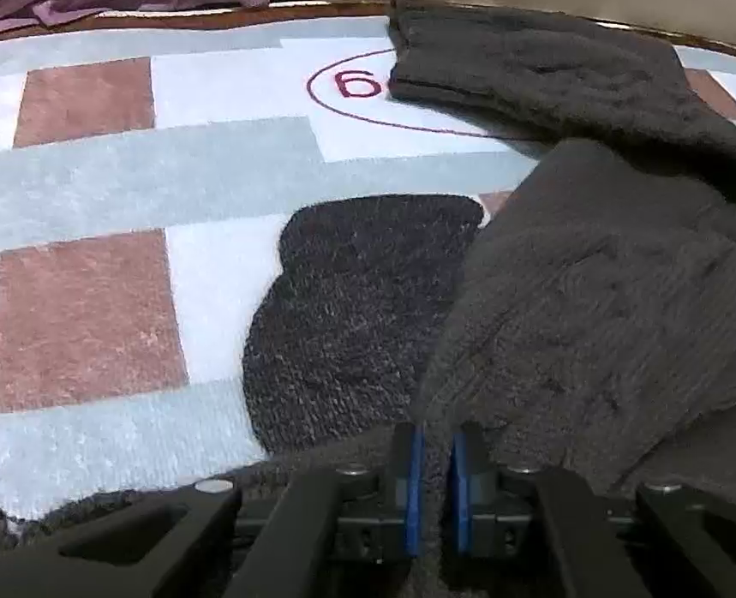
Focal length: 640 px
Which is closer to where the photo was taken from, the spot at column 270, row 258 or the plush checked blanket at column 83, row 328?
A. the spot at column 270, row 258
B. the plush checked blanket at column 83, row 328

B

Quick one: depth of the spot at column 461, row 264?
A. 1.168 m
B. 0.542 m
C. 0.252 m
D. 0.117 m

C

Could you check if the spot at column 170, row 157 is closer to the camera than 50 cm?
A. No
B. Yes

B

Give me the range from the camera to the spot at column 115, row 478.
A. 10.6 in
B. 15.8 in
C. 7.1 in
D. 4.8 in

C

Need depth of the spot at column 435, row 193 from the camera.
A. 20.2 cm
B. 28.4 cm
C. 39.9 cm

B

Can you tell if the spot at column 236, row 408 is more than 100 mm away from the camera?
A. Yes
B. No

A

